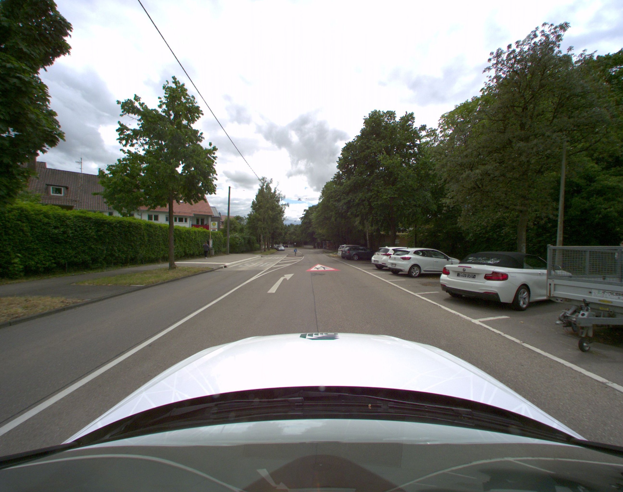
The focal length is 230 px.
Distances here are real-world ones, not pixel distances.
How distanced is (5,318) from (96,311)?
4.42 ft

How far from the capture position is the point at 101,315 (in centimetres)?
533

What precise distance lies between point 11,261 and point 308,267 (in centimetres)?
1307

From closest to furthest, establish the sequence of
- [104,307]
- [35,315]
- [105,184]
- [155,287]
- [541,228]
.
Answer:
[35,315], [104,307], [155,287], [105,184], [541,228]

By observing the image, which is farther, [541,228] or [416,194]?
[416,194]

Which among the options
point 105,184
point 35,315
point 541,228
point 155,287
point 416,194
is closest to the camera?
point 35,315

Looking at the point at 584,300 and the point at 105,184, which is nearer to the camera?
the point at 584,300

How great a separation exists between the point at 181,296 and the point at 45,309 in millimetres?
2735

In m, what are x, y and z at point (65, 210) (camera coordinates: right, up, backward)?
(-11.84, 1.58, -11.03)

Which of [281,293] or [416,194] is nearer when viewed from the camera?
[281,293]

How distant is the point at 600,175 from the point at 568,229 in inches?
114

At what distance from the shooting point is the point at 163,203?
37.7ft

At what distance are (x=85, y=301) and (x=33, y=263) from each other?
5.88m

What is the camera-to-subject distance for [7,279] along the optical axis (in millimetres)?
8548

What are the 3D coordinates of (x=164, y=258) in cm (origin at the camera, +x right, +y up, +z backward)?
(-1179, -105, -1814)

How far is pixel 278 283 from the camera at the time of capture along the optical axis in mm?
9414

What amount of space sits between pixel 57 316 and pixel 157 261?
1350 cm

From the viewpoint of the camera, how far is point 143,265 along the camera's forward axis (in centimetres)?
1534

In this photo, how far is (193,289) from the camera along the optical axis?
27.2ft

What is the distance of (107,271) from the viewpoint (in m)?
12.2

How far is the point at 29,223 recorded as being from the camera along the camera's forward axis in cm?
910

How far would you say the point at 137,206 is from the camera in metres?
11.4

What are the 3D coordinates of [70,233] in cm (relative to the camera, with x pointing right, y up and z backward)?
(-1119, 49, -1061)
